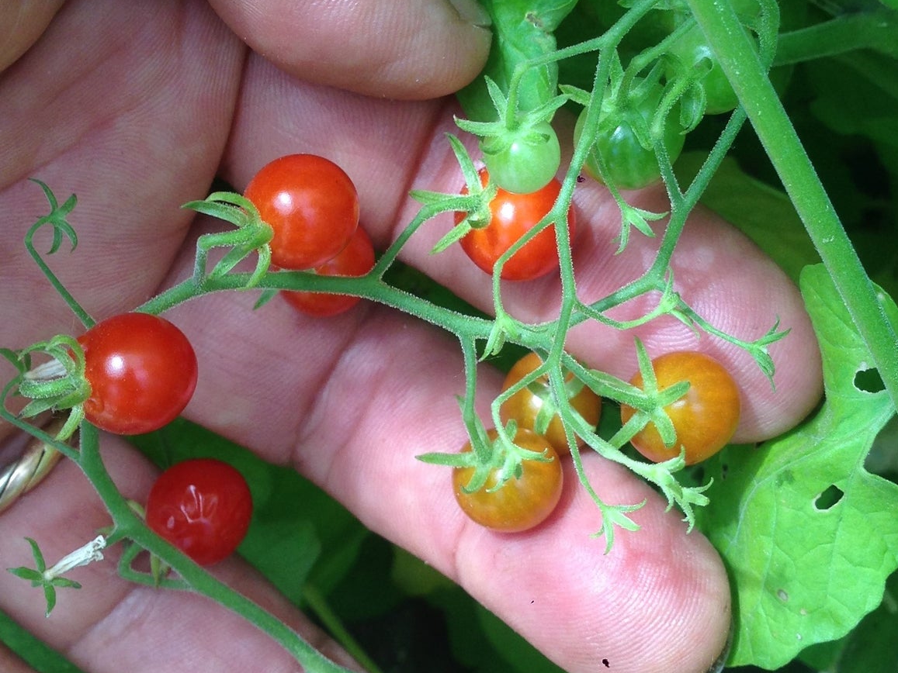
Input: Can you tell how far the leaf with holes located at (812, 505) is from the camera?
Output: 23.5 centimeters
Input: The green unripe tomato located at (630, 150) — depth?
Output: 21.7 centimeters
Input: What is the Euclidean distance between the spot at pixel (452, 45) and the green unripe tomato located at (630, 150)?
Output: 2.8 centimeters
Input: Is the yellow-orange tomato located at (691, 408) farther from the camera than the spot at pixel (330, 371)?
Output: no
